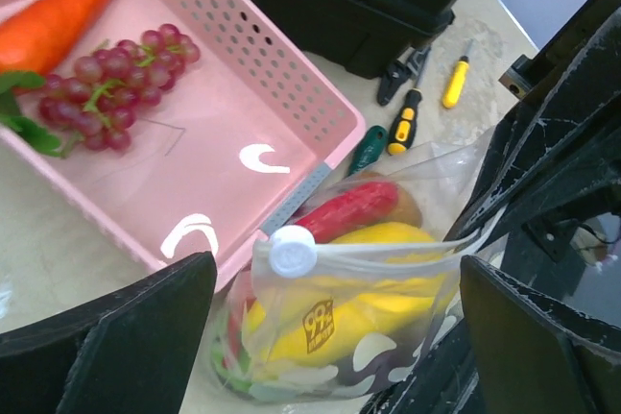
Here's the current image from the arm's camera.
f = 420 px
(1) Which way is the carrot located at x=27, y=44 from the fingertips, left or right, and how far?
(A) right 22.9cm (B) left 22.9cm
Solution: B
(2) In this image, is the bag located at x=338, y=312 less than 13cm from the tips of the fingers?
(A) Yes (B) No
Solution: A
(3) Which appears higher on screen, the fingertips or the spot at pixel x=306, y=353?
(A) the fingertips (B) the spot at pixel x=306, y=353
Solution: A
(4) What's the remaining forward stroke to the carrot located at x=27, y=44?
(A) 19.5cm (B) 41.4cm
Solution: A
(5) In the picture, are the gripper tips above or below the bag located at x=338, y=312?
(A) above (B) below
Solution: A
